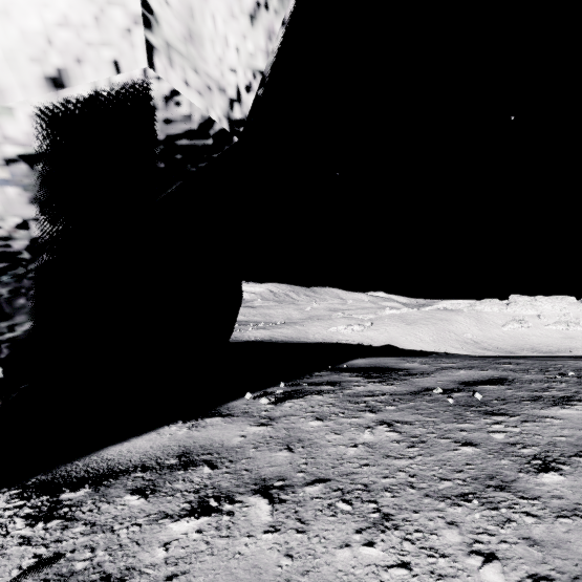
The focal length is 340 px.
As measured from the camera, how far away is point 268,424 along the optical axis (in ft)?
7.44

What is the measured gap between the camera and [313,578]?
0.93 meters

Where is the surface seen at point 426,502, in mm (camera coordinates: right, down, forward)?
(473, 728, 1174)

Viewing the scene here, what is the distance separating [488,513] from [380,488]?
37 centimetres

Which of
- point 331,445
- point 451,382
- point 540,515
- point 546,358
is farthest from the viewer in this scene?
point 546,358

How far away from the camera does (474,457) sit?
1.45 metres

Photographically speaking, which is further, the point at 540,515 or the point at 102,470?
the point at 102,470

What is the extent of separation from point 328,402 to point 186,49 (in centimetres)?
239

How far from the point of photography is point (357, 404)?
2.49 m

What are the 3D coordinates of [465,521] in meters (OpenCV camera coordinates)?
(0.54, 0.71, 1.05)

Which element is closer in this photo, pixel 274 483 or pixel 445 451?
pixel 274 483

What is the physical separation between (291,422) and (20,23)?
218 centimetres

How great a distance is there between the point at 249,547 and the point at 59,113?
1325mm

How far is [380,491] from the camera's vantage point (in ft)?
4.22

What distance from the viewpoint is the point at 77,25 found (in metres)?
0.76

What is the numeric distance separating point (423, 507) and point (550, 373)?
2503 mm

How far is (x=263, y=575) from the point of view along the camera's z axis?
0.97m

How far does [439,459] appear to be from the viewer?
1472 mm

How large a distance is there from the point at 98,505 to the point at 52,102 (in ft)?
5.04

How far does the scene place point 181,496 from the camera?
146 cm

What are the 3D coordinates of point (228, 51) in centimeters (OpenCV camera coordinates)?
(-18, -72, 98)

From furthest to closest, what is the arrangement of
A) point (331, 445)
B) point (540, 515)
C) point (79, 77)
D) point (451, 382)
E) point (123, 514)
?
point (451, 382)
point (331, 445)
point (123, 514)
point (540, 515)
point (79, 77)

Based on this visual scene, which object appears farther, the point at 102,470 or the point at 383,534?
the point at 102,470
